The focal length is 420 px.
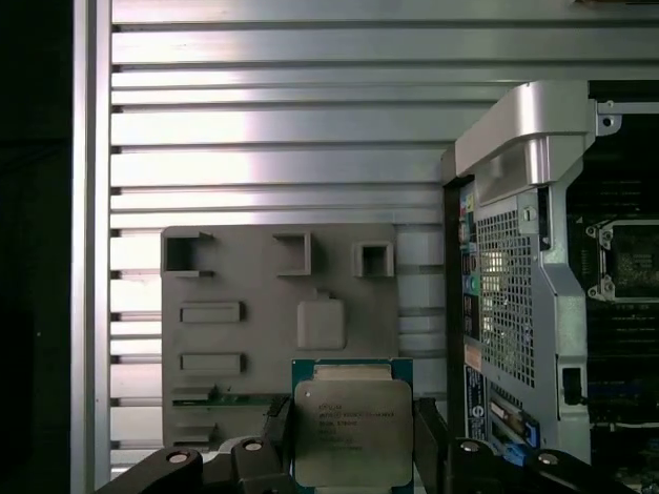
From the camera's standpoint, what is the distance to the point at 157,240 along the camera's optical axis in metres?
0.394

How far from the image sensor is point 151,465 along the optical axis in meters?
0.100

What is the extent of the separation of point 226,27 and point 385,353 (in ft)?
1.139

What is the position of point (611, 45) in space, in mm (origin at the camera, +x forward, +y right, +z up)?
(404, 274, 196)

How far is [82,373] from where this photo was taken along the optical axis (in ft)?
1.266

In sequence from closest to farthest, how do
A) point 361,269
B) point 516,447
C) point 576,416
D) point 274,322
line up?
1. point 576,416
2. point 516,447
3. point 361,269
4. point 274,322

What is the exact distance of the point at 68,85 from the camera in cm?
123.5

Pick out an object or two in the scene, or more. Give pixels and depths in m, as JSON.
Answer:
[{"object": "cpu", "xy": [352, 433], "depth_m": 0.149}]

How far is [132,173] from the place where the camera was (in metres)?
0.396

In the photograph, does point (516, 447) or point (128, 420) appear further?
point (128, 420)

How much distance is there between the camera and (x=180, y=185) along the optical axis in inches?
15.61

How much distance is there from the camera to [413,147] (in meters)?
0.400

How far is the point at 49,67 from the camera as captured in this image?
4.057 feet

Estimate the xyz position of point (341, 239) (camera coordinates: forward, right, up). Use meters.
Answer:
(0.390, 0.011, 0.007)

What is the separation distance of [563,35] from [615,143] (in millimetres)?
125

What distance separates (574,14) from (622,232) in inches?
8.59

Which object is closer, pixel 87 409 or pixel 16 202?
pixel 87 409

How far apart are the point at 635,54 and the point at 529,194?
0.943ft
